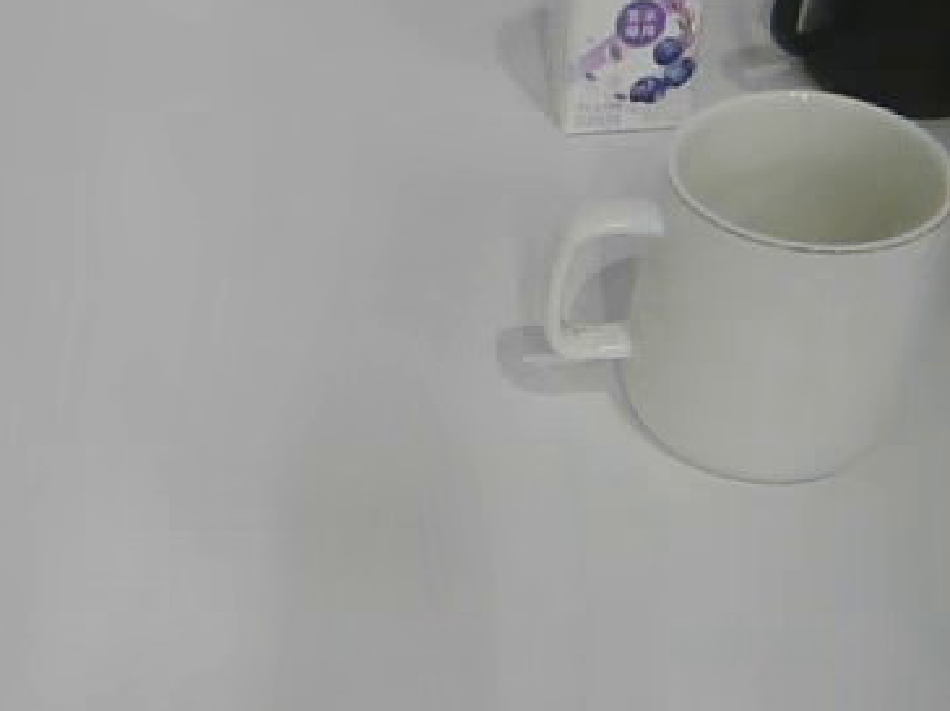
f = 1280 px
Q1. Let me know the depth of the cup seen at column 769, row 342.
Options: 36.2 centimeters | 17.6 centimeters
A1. 36.2 centimeters

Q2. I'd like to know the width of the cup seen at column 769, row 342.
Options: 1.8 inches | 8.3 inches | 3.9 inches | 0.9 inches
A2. 3.9 inches

